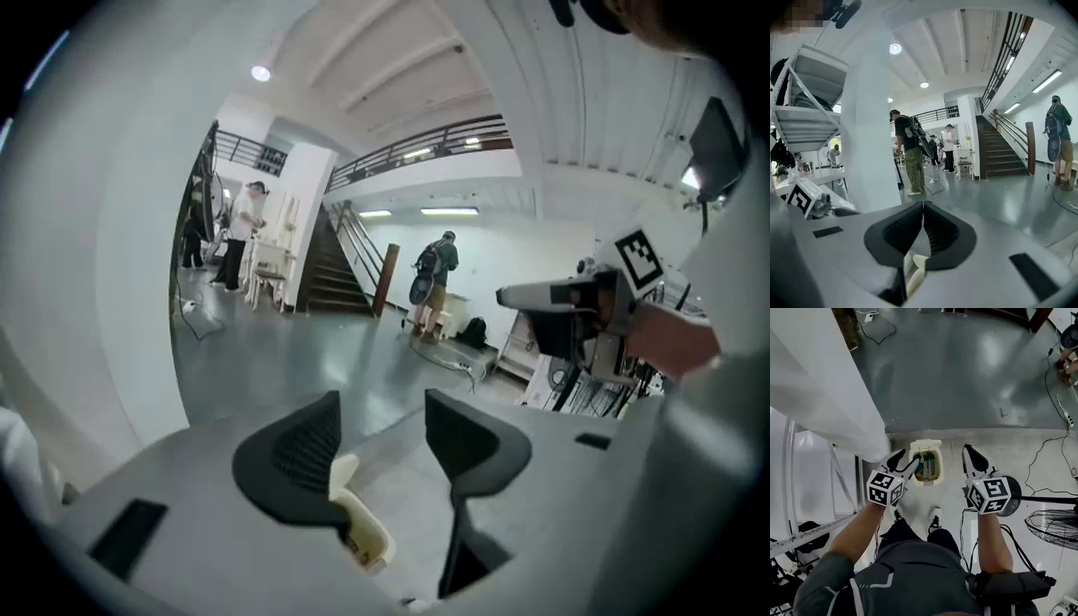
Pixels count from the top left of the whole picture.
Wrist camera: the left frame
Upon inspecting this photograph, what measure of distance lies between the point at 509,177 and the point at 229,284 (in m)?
3.969

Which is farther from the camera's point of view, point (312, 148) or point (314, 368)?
point (312, 148)

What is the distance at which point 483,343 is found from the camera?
2925 millimetres

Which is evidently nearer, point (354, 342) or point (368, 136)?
point (354, 342)

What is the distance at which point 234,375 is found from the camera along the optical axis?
0.817m

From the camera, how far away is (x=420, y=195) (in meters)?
3.116

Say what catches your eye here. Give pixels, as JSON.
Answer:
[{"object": "railed mezzanine", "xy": [415, 142]}]

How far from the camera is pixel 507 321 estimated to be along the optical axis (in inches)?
108.69

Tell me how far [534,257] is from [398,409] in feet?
10.501

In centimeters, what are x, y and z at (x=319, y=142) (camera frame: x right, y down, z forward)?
(-227.6, -575.8, 493.2)

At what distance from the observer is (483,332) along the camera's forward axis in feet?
9.486

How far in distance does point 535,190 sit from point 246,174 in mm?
6369

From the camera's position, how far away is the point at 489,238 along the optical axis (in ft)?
9.951

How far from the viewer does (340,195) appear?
4.541 metres

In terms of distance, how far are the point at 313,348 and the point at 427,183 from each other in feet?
9.596

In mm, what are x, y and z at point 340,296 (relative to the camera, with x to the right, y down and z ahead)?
(-749, -140, 3039)

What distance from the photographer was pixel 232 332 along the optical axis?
1.215m

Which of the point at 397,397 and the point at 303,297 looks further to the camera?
the point at 303,297
